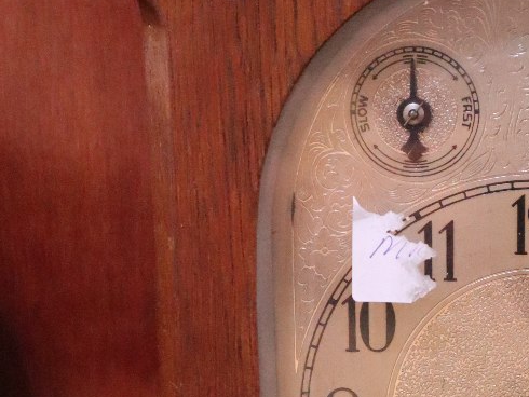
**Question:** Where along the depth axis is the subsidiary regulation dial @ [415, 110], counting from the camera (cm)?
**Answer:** About 60.5 cm

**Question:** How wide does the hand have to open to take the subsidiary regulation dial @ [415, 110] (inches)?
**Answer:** About 1.6 in

